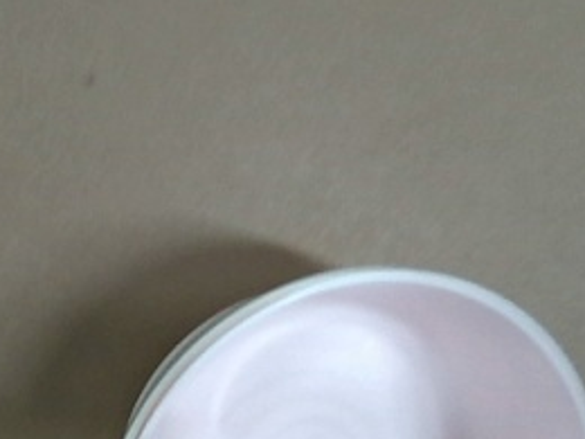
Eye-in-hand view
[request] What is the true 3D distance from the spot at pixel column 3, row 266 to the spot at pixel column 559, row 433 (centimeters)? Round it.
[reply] 14 cm
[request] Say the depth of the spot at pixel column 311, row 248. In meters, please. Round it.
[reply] 0.23 m
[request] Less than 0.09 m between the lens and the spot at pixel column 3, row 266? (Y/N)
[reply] N
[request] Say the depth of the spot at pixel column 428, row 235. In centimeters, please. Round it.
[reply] 24 cm
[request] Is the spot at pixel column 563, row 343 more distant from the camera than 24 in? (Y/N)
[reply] N
